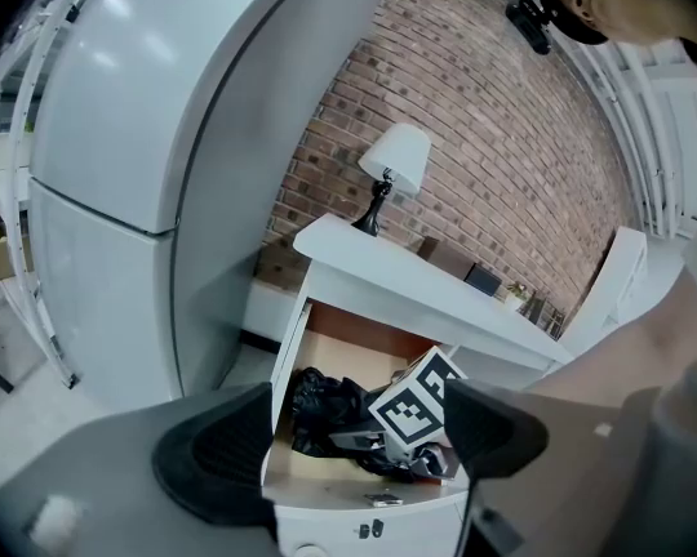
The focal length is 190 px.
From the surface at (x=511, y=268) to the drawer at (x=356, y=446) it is 1179 mm.
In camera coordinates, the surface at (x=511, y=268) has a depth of 893 mm.
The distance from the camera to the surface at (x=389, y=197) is 747 mm.
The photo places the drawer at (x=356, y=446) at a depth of 214 mm.
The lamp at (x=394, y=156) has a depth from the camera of 496 mm.
